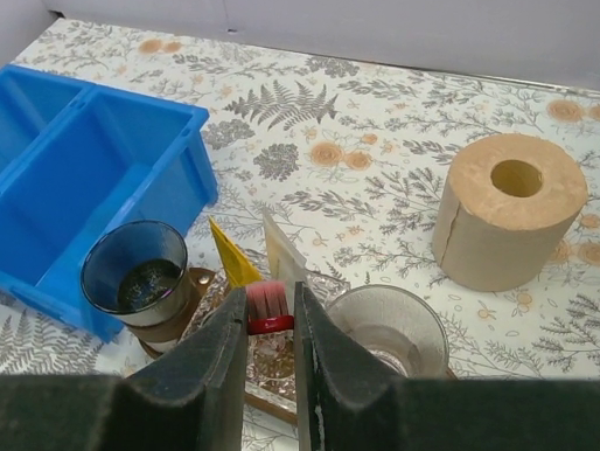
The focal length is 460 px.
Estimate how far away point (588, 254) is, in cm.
44.2
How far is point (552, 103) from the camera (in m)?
0.556
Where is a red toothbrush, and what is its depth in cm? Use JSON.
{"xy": [269, 316], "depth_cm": 14.1}
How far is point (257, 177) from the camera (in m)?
0.558
